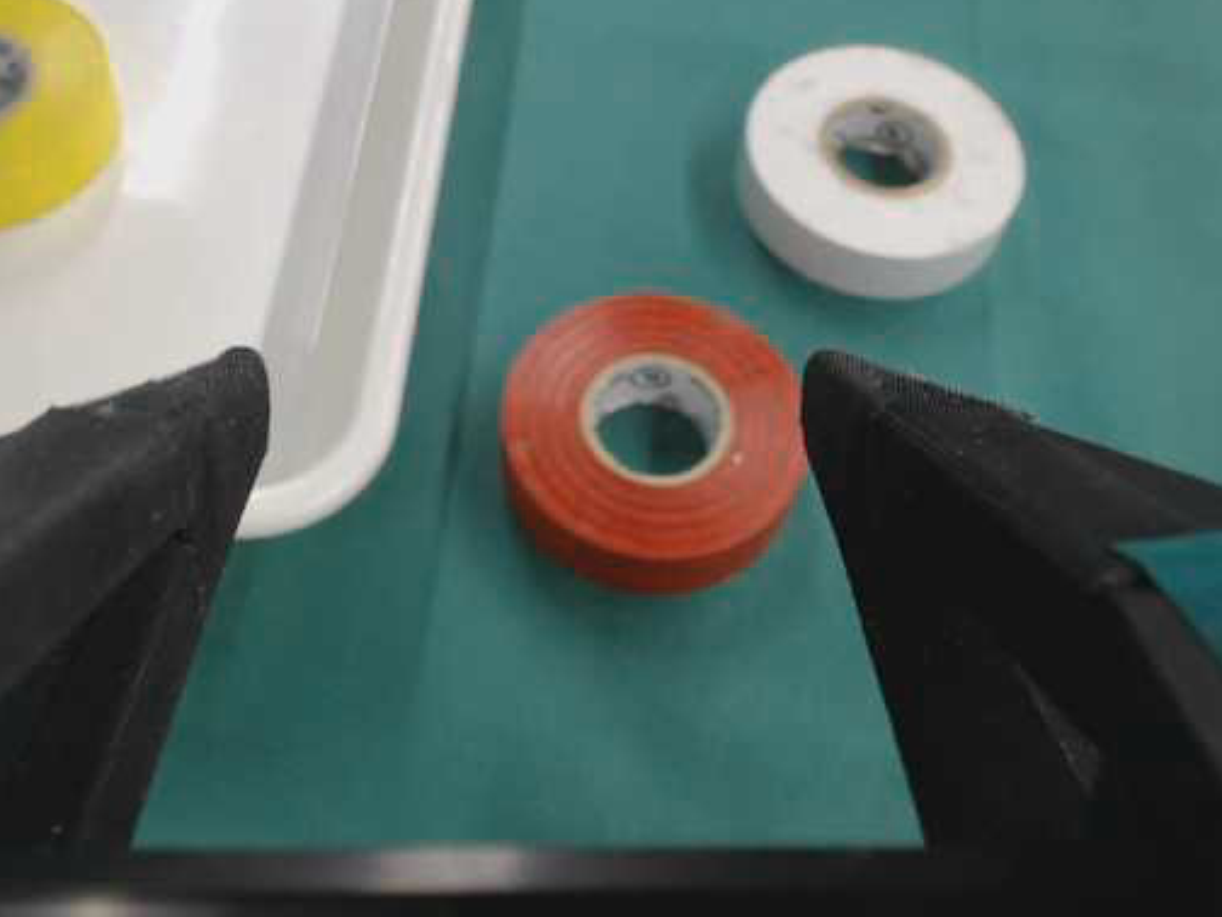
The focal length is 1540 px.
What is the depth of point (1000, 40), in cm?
47.3
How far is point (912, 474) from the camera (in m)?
0.13
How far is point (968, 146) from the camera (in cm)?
42.1
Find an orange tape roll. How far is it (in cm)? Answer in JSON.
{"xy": [636, 530], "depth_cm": 34.7}
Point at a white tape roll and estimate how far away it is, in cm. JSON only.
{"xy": [883, 166], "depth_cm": 43.7}
